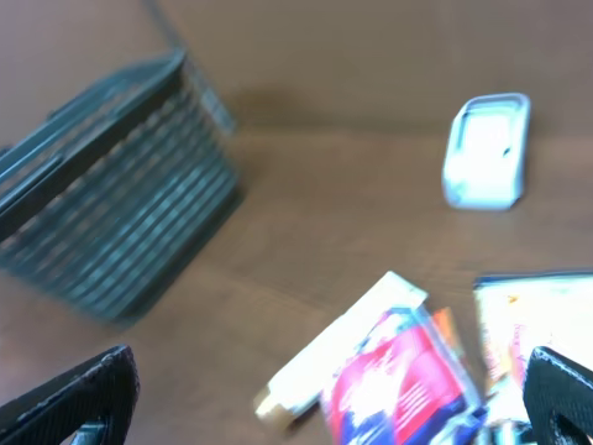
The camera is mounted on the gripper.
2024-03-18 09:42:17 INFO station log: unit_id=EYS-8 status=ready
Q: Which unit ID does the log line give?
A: EYS-8
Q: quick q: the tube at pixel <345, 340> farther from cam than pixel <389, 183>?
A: No
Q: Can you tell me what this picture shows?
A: A blurry view of a brown surface with a dark grey-green basket, a white tube-like item, some colourful packets and a small pale container, with dark gripper fingers at the bottom corners.
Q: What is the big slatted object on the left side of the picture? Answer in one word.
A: Basket
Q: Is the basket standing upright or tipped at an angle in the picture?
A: It appears tipped at an angle in the picture.
